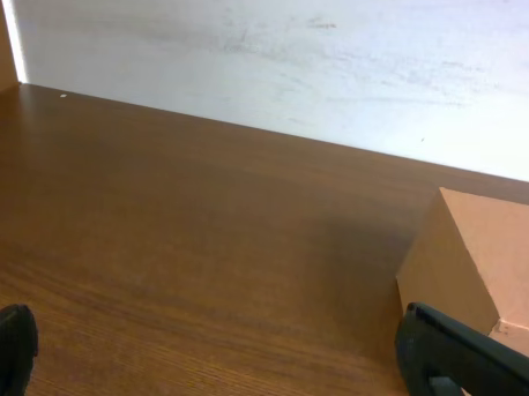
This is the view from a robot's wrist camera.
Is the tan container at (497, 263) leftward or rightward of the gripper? right
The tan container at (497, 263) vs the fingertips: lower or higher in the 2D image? higher
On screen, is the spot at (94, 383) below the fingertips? yes
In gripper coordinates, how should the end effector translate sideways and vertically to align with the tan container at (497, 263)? right: 16.6 cm; down: 6.7 cm
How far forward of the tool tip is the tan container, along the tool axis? about 11.1 cm
